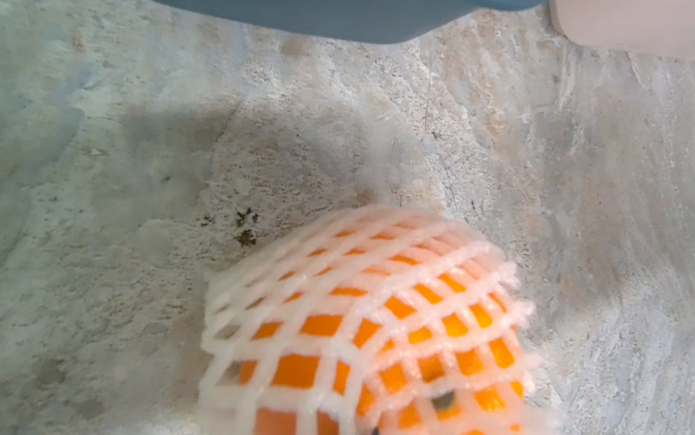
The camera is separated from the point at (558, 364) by 21.5 centimeters.
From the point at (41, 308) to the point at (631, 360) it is 26.5 centimeters.
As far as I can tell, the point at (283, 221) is 14.7 centimeters from the camera.
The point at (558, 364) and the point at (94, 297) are 19.2 centimeters apart.
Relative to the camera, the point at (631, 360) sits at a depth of 24.6 centimeters.
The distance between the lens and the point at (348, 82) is 15.9 centimeters.
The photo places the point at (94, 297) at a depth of 12.1 centimeters.
